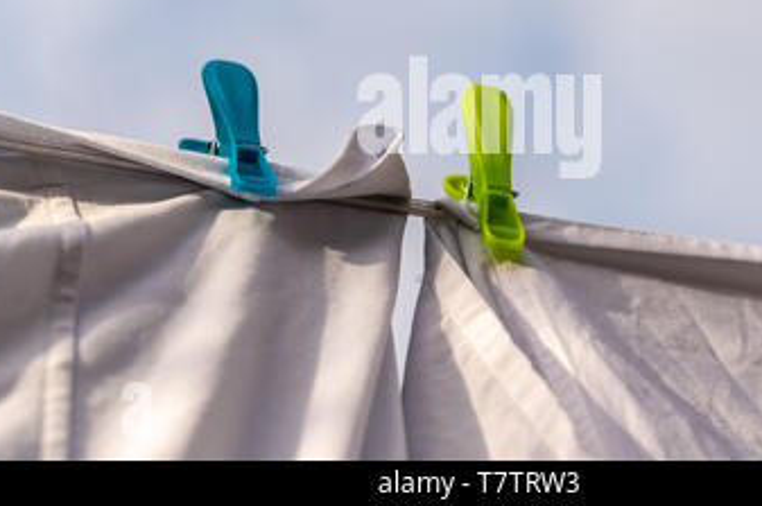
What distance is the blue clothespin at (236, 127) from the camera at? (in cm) 62.4
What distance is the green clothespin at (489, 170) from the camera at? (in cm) 63.5
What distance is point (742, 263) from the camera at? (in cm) 62.5
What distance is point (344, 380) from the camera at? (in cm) 52.6
